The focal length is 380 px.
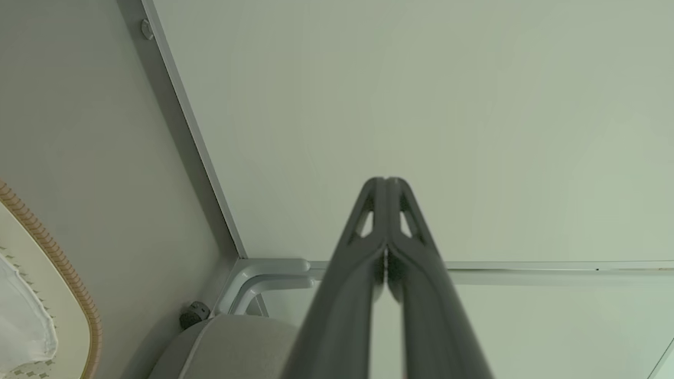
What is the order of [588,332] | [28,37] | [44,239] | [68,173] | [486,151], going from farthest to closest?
1. [588,332]
2. [486,151]
3. [68,173]
4. [28,37]
5. [44,239]

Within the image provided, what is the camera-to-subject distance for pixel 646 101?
563 millimetres

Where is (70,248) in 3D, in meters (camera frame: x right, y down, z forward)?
(-0.393, 0.087, 0.587)

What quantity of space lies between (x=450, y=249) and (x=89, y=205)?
70.1 centimetres

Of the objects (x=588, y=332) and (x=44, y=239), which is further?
(x=588, y=332)

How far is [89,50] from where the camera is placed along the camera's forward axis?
0.611 metres

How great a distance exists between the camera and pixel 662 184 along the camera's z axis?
0.641 metres

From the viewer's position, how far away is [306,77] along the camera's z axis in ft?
2.196

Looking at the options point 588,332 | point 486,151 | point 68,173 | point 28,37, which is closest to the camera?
point 28,37

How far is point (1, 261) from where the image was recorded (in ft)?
1.310

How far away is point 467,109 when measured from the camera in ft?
2.127

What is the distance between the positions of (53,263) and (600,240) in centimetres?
93.1

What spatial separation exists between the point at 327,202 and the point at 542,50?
50.9 centimetres

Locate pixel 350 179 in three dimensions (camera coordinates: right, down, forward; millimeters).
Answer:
(30, -22, 785)

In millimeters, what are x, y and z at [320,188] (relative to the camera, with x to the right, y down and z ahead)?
(-31, -3, 809)

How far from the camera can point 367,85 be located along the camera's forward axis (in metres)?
0.657

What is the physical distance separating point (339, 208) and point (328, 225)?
5.7 centimetres

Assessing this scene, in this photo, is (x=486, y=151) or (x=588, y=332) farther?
(x=588, y=332)

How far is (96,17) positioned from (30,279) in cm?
43.2

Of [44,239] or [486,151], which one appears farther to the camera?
[486,151]

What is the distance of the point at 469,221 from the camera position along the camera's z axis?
798 millimetres

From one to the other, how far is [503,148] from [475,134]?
63 mm

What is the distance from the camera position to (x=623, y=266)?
2.532 feet
